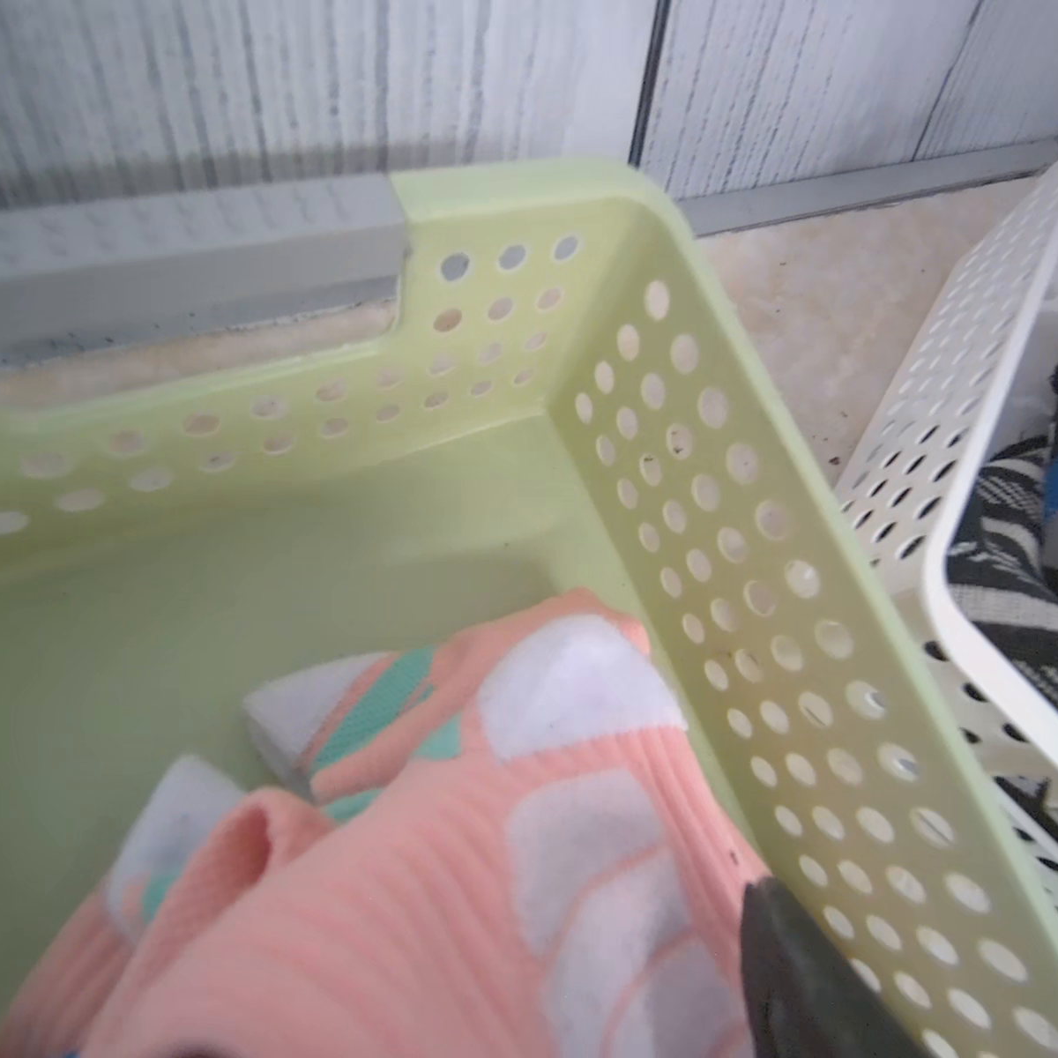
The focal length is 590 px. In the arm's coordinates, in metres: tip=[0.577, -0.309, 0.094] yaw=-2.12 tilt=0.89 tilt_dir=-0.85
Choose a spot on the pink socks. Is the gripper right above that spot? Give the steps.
Pink socks: pixel (431, 870)
Spot straight below the gripper: (567, 896)
Error right in the picture ≈ -0.023 m
Error up in the picture ≈ 0.005 m
Picture right, in the arm's axes = (cos(yaw), sin(yaw)) = (cos(-2.12), sin(-2.12)) = (-0.522, -0.853)
Picture up, in the arm's axes = (-sin(yaw), cos(yaw)) = (0.853, -0.522)
Move = error right × picture right + error up × picture up = -0.023 × (-0.522, -0.853) + 0.005 × (0.853, -0.522) = (0.016, 0.017) m
New position = tip + move = (0.577, -0.309) + (0.016, 0.017) = (0.593, -0.292) m
Distance to move = √(0.016² + 0.017²) = 0.023 m
Lined up (within 0.02 m)? 0.023 ≥ 0.02, so no
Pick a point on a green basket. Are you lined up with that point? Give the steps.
Green basket: pixel (706, 459)
Spot straight below the gripper: (567, 896)
Error right in the picture ≈ 0.043 m
Error up in the picture ≈ 0.089 m
Picture right, in the arm's axes = (cos(yaw), sin(yaw)) = (cos(-2.12), sin(-2.12)) = (-0.522, -0.853)
Picture up, in the arm's axes = (-sin(yaw), cos(yaw)) = (0.853, -0.522)
Move = error right × picture right + error up × picture up = 0.043 × (-0.522, -0.853) + 0.089 × (0.853, -0.522) = (0.053, -0.083) m
New position = tip + move = (0.577, -0.309) + (0.053, -0.083) = (0.630, -0.392) m
Distance to move = √(0.053² + (-0.083)²) = 0.098 m
Lined up (within 0.02 m)? 0.098 ≥ 0.02, so no
